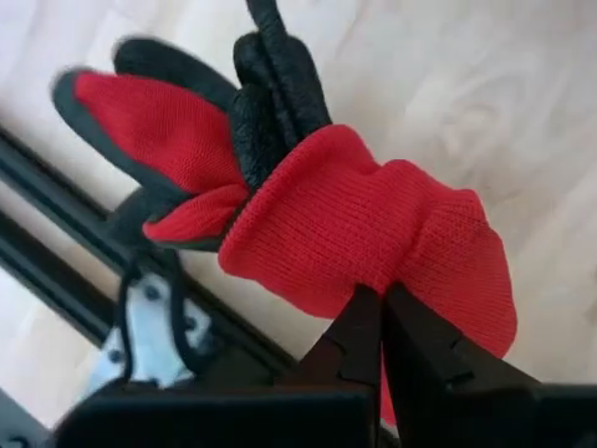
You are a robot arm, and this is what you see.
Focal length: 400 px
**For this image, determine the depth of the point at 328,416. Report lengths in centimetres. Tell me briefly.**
The estimated depth of the point at 328,416 from the camera is 3.5 cm.

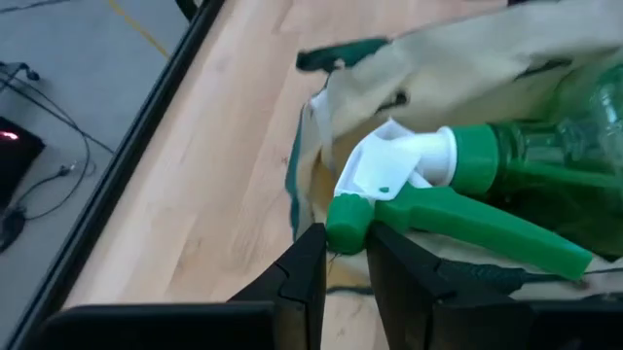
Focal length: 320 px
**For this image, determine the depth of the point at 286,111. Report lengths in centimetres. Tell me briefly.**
The estimated depth of the point at 286,111 from the camera is 34.6 cm.

